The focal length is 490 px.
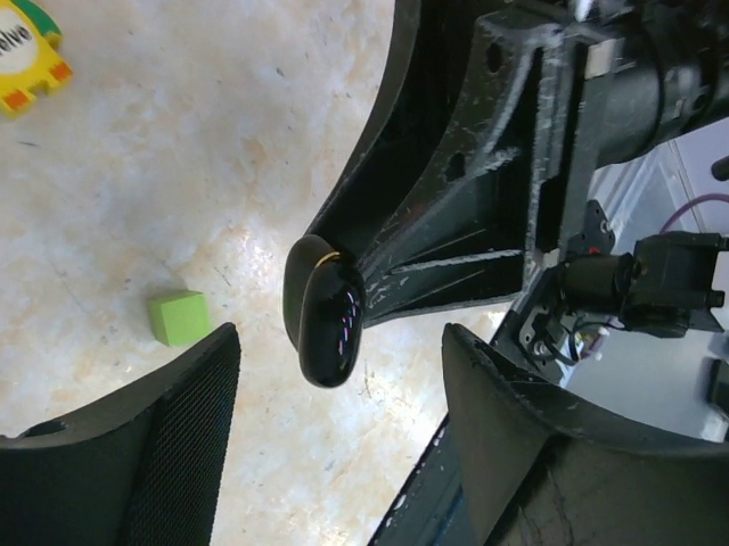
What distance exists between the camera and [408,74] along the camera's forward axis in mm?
179

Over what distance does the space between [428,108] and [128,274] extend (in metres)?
0.190

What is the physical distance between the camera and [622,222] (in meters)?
0.609

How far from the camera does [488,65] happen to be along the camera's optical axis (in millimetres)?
138

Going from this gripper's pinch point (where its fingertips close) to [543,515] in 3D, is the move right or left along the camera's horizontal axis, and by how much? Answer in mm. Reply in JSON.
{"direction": "right", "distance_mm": 34}

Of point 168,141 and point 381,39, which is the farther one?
point 381,39

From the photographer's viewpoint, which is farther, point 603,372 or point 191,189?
point 603,372

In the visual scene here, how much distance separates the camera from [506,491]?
9.2 centimetres

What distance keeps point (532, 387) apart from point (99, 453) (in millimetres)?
80

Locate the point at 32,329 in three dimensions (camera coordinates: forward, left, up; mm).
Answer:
(244, 171, -29)

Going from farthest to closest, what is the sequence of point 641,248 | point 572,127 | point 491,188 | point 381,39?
point 641,248 > point 381,39 > point 491,188 > point 572,127

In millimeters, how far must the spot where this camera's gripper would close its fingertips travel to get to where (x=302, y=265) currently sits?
47

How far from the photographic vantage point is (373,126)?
19.2cm

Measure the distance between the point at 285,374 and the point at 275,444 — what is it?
0.158ft

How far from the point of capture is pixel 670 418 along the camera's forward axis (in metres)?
0.724

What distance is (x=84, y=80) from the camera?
253mm

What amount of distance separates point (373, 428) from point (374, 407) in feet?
0.053

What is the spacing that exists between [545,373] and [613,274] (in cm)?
12.1

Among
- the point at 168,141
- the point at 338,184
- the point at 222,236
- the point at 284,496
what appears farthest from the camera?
the point at 284,496

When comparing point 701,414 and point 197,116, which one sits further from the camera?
point 701,414

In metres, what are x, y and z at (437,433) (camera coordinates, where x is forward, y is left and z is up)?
(0.436, -0.064, -0.142)

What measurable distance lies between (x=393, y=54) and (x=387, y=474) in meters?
0.329

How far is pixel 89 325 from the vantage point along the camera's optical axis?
26.0cm

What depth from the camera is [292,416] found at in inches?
13.48

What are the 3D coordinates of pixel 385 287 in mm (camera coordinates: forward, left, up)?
(183, -8, -5)

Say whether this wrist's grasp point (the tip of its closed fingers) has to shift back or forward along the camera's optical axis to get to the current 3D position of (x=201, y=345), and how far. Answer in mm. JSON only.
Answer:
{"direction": "back", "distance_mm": 26}

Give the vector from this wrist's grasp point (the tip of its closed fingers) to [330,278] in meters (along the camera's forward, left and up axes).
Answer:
(0.023, 0.005, 0.018)
